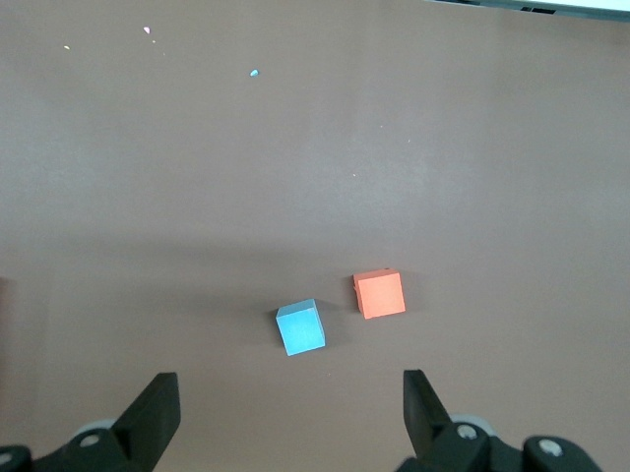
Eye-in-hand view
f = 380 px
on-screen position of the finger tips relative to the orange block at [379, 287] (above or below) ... below
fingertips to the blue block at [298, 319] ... 0.403 m
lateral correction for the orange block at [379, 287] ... right
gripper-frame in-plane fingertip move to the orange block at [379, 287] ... right by 0.105 m / down by 0.059 m
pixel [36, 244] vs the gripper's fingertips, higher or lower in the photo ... higher
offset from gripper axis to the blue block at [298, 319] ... left by 0.013 m / down by 0.106 m
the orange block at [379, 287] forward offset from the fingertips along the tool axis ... 0.389 m
